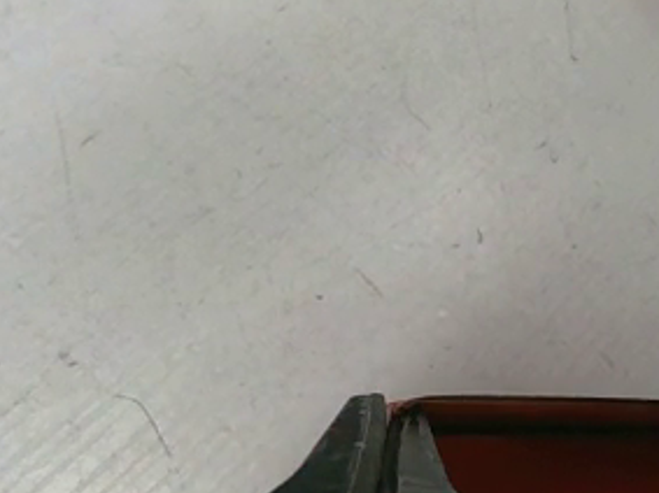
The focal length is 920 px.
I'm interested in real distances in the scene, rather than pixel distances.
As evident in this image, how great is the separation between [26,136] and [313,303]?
0.086m

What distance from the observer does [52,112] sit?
0.252 metres

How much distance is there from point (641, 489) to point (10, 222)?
16.6 centimetres

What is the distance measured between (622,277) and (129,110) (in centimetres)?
14.7

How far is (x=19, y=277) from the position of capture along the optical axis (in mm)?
236

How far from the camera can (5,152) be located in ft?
0.808

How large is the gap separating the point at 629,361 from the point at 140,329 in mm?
135

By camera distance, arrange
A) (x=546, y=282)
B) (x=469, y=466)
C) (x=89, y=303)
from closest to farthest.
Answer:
(x=469, y=466) < (x=89, y=303) < (x=546, y=282)

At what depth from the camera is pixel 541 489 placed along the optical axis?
160 millimetres

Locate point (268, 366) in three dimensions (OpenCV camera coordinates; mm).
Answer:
(-15, 31, 238)

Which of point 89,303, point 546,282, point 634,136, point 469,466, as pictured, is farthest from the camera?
point 634,136

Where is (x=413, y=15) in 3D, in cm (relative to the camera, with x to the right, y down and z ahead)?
(2.6, -7.0, 28.2)

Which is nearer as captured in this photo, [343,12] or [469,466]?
[469,466]

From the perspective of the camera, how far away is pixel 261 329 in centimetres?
24.1

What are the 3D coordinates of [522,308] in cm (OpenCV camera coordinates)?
(5.5, 1.7, 25.5)

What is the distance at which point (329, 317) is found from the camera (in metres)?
0.245

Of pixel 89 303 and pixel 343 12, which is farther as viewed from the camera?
pixel 343 12

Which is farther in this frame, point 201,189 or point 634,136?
point 634,136

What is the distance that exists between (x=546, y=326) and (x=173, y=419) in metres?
0.105

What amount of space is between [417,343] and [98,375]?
83 mm

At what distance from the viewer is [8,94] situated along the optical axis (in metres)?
0.252

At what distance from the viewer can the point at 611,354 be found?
0.837ft

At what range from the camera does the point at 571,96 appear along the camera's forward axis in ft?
0.925
